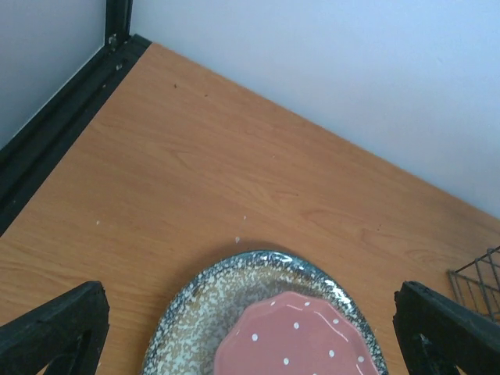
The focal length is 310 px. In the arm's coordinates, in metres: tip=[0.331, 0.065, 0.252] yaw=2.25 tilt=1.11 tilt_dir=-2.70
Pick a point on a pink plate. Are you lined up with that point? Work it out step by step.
Pink plate: at (291, 333)
Going straight down, the gripper lands at: (145, 367)
Error right in the image ~ 0.146 m
Error up in the image ~ 0.038 m
Image right, in the arm's axes = (cos(yaw), sin(yaw)) = (cos(2.25), sin(2.25)) = (-0.628, 0.778)
Image up, in the arm's axes = (-sin(yaw), cos(yaw)) = (-0.778, -0.628)
Move = error right * image right + error up * image up = 0.146 * (-0.628, 0.778) + 0.038 * (-0.778, -0.628) = (-0.121, 0.090) m
Target = tip + move = (0.331, 0.065) + (-0.121, 0.090) = (0.210, 0.155) m
Distance to move = sqrt((-0.121)**2 + 0.090**2) = 0.151 m
Lined up (within 0.02 m)? 0.151 >= 0.02, so no
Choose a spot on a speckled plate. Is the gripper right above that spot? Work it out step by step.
Speckled plate: at (201, 314)
Going straight down, the gripper lands at: (145, 367)
Error right in the image ~ 0.049 m
Error up in the image ~ 0.051 m
Image right, in the arm's axes = (cos(yaw), sin(yaw)) = (cos(2.25), sin(2.25)) = (-0.628, 0.778)
Image up, in the arm's axes = (-sin(yaw), cos(yaw)) = (-0.778, -0.628)
Move = error right * image right + error up * image up = 0.049 * (-0.628, 0.778) + 0.051 * (-0.778, -0.628) = (-0.070, 0.006) m
Target = tip + move = (0.331, 0.065) + (-0.070, 0.006) = (0.261, 0.071) m
Distance to move = sqrt((-0.070)**2 + 0.006**2) = 0.070 m
Lined up (within 0.02 m)? 0.070 >= 0.02, so no
